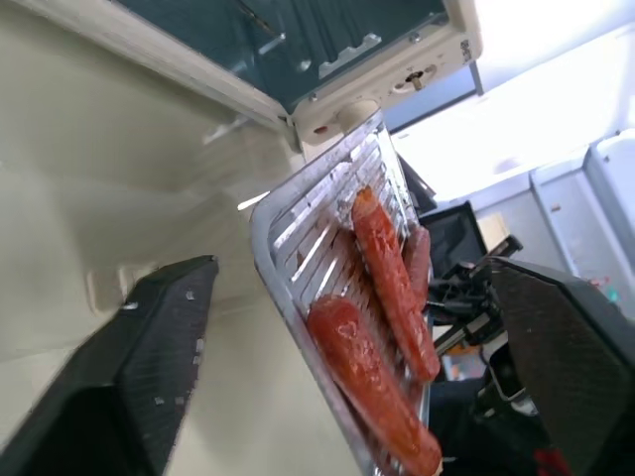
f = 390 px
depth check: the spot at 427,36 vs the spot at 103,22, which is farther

spot at 427,36

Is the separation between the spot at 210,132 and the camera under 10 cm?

no

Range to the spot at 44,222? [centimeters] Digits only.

15.6

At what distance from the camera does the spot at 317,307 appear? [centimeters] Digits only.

13.8

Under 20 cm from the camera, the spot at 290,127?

no

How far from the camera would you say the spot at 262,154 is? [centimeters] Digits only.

33.2

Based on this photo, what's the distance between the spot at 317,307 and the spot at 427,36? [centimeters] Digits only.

23.3

